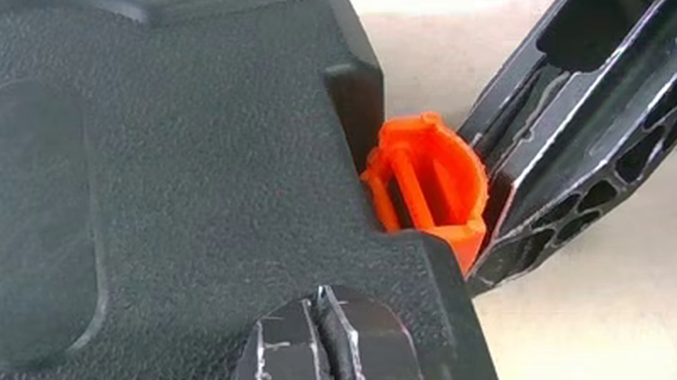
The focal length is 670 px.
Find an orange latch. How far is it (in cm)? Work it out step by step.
Location: (425, 178)
Endpoints: (373, 150), (482, 210)
Apparent size = √((482 − 373)² + (210 − 150)²) = 124 px
True size ≈ 2.4 cm
Depth = focal length × true size / apparent size = 670 × 2.4 / 124 = 13.0 cm
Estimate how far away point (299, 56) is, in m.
0.13
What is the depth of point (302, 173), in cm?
11.2
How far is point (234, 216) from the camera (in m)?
0.11
